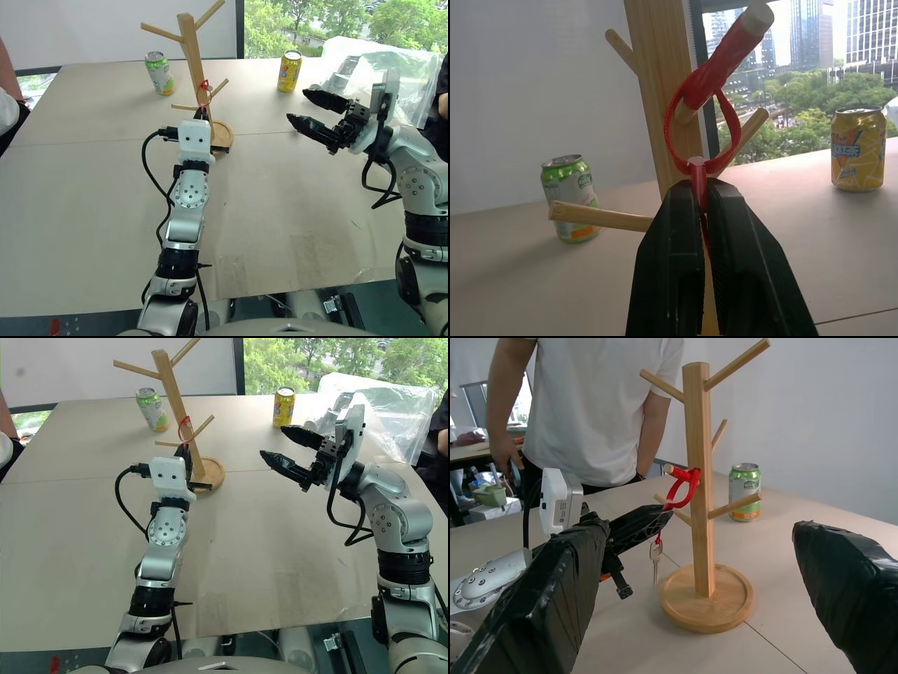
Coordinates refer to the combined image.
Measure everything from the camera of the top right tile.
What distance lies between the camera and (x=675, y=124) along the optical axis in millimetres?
127

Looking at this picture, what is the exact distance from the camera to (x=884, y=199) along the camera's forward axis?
36.6 centimetres

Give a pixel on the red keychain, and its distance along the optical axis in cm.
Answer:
(690,118), 12.2 cm

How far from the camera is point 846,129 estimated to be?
13.82 inches

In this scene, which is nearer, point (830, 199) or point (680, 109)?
point (680, 109)

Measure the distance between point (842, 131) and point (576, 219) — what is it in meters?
0.363

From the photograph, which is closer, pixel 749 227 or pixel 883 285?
pixel 749 227

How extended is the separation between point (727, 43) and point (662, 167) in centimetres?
7.3

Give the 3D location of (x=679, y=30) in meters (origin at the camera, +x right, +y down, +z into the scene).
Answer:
(0.002, -0.061, 0.122)

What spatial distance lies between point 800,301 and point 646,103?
102 mm

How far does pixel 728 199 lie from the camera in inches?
3.09

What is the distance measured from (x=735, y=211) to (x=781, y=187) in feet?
1.327

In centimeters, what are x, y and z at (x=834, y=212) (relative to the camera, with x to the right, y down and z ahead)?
(20.6, 5.7, 35.5)

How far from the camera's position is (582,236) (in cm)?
36.5

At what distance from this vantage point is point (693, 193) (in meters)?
0.087

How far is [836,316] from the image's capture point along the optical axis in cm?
20.6

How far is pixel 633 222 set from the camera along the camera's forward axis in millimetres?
109

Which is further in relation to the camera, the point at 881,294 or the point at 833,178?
the point at 833,178
